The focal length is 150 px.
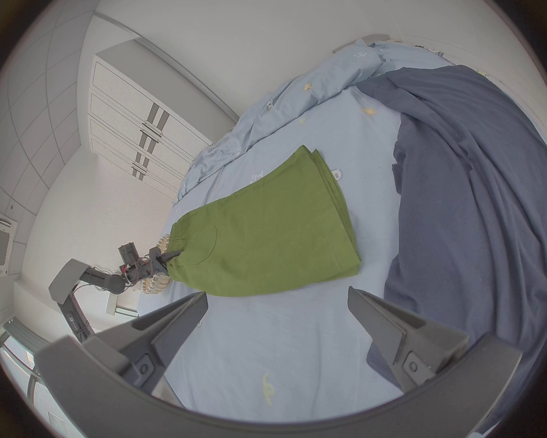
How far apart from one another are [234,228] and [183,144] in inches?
55.63

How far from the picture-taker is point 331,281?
176mm

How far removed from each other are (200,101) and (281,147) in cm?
141.6

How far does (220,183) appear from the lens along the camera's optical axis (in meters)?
0.616

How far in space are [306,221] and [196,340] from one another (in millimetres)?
366

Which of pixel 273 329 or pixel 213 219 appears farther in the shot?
pixel 213 219

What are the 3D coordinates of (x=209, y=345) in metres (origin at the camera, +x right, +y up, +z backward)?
(-0.132, -0.261, -0.244)

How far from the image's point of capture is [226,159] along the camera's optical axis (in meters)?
0.683

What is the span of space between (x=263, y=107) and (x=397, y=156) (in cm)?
60.0

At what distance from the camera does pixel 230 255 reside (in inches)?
11.59

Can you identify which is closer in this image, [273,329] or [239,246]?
[273,329]

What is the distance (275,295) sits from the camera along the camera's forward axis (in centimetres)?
21.7

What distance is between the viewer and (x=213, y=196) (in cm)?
58.7

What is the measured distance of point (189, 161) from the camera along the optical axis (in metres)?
1.457

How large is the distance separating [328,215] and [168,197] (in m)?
2.704

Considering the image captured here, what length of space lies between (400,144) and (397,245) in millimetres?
142

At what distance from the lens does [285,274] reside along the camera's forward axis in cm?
19.3

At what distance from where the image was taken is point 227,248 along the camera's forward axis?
31.4cm

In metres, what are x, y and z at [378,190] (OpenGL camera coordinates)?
(0.148, 0.040, -0.187)

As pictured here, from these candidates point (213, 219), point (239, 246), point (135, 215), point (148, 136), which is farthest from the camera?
point (135, 215)

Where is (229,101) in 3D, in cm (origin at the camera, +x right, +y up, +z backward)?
(-46.3, 122.7, -131.5)

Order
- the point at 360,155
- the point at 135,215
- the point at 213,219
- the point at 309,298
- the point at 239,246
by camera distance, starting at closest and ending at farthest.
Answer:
the point at 309,298, the point at 360,155, the point at 239,246, the point at 213,219, the point at 135,215

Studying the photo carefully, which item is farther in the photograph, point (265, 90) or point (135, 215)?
point (135, 215)
